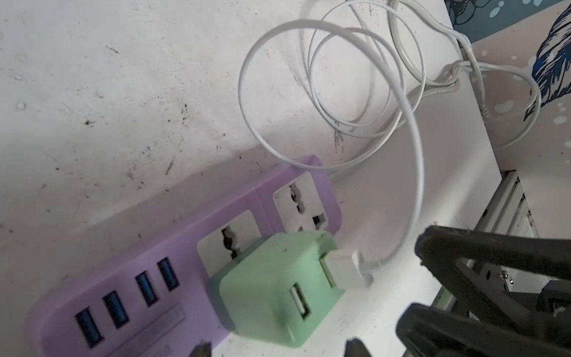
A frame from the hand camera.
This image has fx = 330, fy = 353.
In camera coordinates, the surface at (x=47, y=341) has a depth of 4.2 inches.
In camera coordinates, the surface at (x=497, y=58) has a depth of 21.5 inches.
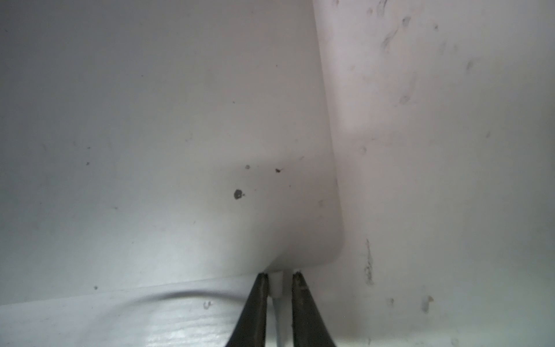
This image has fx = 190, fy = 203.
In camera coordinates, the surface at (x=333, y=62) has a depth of 4.2 inches.
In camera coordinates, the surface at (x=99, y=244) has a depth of 3.6 inches.
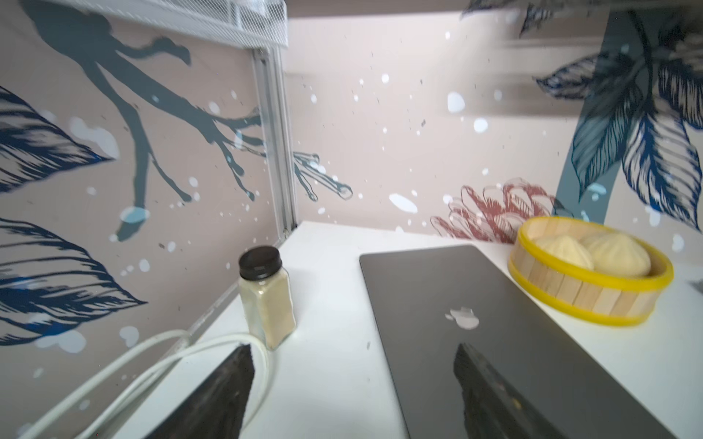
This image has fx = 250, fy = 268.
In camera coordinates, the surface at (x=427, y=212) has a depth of 20.6 inches.
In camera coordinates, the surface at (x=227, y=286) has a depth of 16.9 inches.
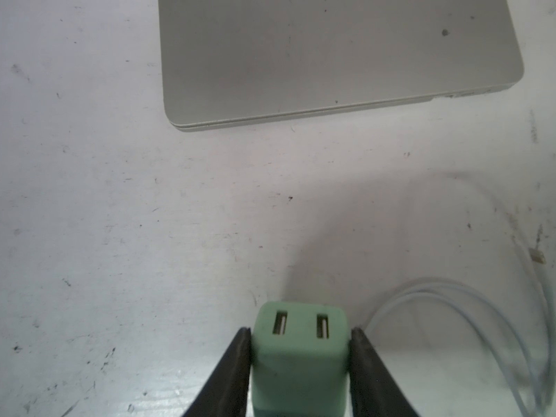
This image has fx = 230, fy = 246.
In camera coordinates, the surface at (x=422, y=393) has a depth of 4.8 inches.
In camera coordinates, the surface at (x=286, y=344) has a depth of 3.3 inches.
